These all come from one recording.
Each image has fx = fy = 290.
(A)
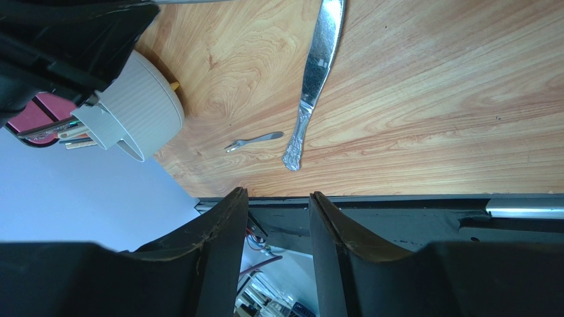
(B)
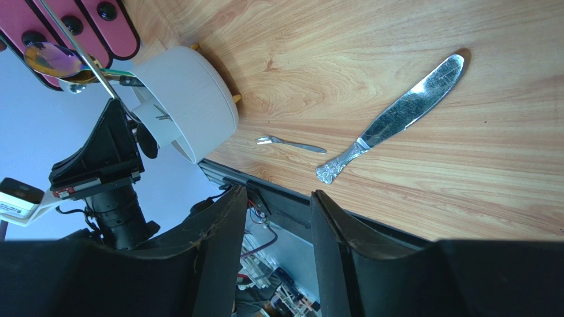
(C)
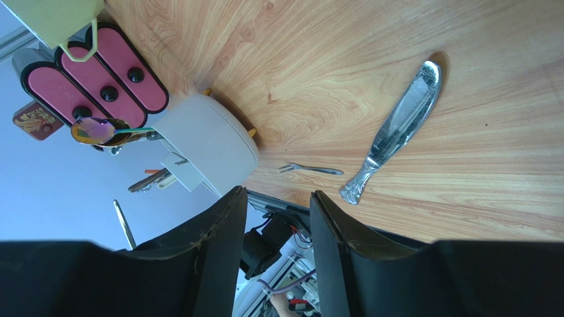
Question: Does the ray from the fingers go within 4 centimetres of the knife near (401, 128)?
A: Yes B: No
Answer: B

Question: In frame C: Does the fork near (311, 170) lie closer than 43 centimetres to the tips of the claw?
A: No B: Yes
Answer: B

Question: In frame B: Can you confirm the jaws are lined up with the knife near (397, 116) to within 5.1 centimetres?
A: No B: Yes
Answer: A

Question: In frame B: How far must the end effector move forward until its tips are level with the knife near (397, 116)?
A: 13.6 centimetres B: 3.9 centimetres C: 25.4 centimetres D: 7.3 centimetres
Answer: D

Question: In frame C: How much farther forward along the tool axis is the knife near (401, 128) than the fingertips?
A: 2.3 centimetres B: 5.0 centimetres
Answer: B

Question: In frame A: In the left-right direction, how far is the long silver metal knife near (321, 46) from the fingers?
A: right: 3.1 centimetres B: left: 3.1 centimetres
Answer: A

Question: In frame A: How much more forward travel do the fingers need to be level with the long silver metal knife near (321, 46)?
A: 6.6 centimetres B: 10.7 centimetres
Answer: B

